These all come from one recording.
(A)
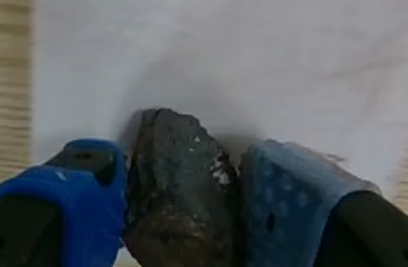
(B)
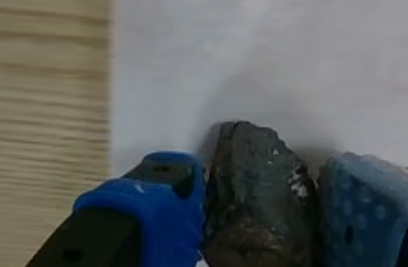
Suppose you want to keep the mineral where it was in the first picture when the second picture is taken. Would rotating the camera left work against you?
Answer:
yes
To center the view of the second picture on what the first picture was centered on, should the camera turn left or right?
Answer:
right
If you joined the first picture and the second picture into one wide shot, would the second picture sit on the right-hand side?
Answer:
no
